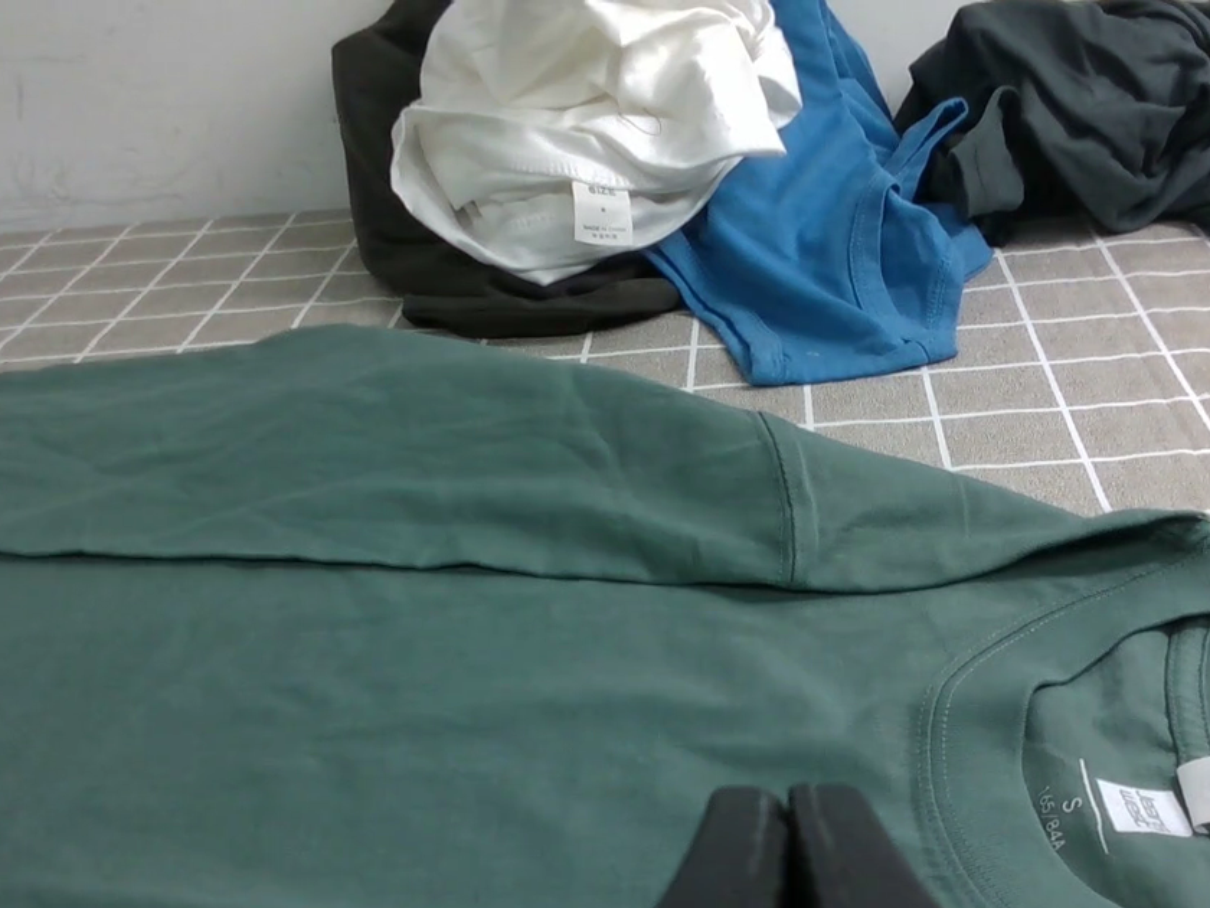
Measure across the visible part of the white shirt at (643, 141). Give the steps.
True size ≈ 17.7 cm
Edges: (393, 141), (780, 141)
Size in pixels = 780 - 393 = 387 px
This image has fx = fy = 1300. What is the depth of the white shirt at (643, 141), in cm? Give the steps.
Distance from the camera = focal length * true size / size in pixels = 1300 * 17.7 / 387 = 59.5 cm
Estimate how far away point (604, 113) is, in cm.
58.1
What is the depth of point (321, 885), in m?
0.318
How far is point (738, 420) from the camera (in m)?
0.457
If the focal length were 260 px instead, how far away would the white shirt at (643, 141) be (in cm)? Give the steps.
Distance from the camera = focal length * true size / size in pixels = 260 * 17.7 / 387 = 11.9 cm
